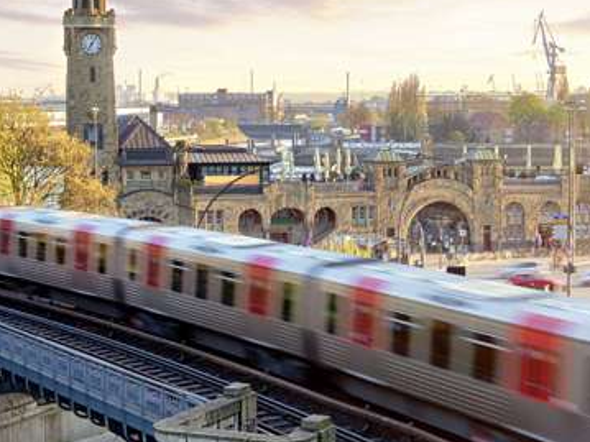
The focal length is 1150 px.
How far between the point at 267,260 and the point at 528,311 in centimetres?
813

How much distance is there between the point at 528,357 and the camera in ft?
60.7

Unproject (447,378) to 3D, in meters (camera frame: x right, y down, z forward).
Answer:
(2.67, 2.75, 20.24)

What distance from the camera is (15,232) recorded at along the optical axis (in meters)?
36.5

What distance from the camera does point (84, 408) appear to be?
27886mm

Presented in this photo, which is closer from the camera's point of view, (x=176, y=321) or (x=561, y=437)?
(x=561, y=437)

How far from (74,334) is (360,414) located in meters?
11.4

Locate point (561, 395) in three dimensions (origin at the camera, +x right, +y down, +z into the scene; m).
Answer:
(4.12, 2.69, 17.89)

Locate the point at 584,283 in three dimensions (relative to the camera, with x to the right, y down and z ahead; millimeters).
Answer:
(16660, 3591, 66342)

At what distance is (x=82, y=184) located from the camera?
200ft

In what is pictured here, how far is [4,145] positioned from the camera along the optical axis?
2390 inches

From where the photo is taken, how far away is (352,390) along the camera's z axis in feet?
77.0

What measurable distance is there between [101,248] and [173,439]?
48.1 ft

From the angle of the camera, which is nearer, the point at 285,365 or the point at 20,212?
the point at 285,365

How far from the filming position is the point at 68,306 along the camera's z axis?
36.0 meters

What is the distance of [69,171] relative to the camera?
2429 inches

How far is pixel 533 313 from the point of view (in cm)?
1887

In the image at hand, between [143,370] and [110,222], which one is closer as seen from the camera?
[143,370]

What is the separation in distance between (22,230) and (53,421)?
11067 mm

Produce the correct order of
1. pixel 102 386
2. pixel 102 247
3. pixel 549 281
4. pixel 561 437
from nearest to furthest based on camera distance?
1. pixel 561 437
2. pixel 102 386
3. pixel 102 247
4. pixel 549 281

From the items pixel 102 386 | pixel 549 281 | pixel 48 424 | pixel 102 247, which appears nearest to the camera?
pixel 102 386

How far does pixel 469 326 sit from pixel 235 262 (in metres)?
8.13

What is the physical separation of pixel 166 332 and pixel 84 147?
3494 centimetres
